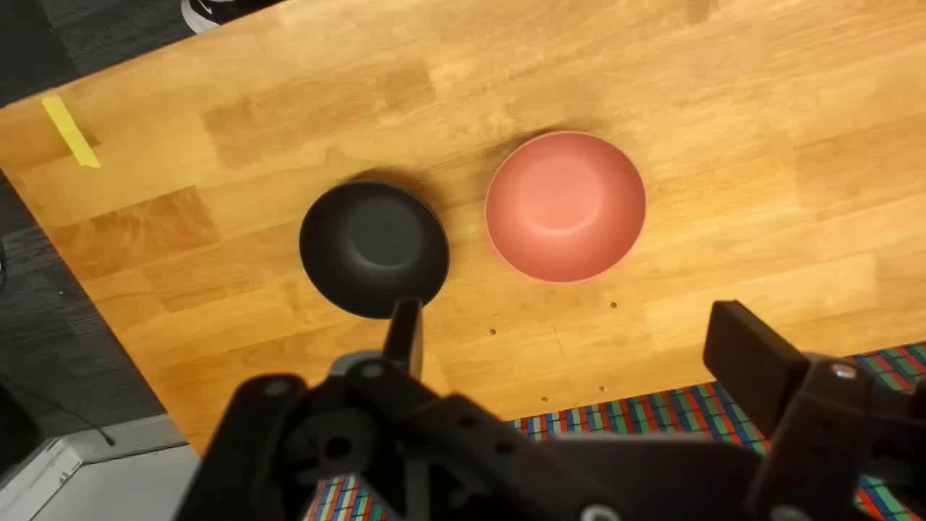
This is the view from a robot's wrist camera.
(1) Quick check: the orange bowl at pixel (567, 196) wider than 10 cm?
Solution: Yes
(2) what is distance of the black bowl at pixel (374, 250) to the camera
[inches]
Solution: Roughly 26.2 in.
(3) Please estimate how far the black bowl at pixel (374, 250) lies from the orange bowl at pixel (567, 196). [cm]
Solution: Roughly 24.6 cm.
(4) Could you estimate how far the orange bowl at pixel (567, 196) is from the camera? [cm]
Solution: 61.9 cm, roughly.
